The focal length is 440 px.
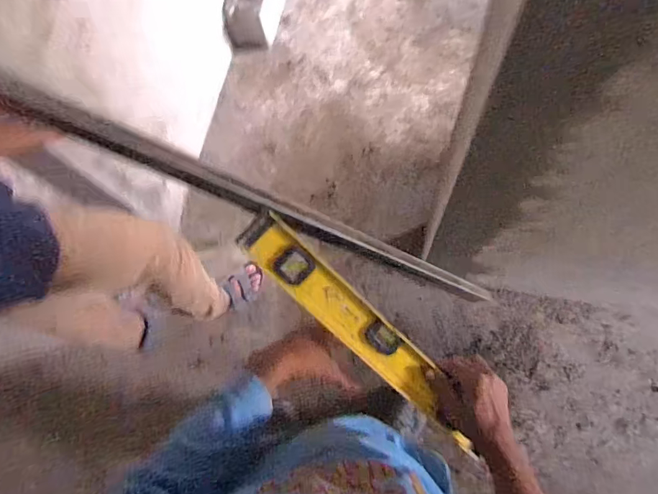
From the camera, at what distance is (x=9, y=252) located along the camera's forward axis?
0.768 metres

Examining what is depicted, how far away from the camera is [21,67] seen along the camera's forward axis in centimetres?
92.2

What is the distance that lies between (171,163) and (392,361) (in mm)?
426

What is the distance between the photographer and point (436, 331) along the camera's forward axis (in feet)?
4.864

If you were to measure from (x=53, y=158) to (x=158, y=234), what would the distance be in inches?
10.89

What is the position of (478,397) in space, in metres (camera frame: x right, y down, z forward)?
(0.197, 0.195, 0.559)

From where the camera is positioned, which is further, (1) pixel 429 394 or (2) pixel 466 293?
(2) pixel 466 293

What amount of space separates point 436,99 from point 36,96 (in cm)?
148.2

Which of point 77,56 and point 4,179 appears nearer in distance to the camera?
point 4,179

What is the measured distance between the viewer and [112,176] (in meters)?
1.262

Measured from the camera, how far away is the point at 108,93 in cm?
115.0

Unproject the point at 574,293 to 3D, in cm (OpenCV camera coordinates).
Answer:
(84.3, 16.0, 143.5)

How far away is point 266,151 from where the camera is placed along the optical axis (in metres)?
1.693

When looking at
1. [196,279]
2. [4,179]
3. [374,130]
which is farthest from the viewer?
[374,130]

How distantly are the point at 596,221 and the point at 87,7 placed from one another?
155.1 cm

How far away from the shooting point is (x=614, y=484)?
129.3 cm

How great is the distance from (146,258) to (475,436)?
827 mm

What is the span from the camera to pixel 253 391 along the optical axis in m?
0.518

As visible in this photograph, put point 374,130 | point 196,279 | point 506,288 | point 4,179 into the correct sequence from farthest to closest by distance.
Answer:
point 374,130, point 506,288, point 196,279, point 4,179

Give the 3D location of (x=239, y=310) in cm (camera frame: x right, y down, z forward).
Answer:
(-29.3, 21.1, 151.5)

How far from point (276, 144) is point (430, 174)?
0.604 m

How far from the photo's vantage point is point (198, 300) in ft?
4.228

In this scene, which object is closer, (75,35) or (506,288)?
(75,35)
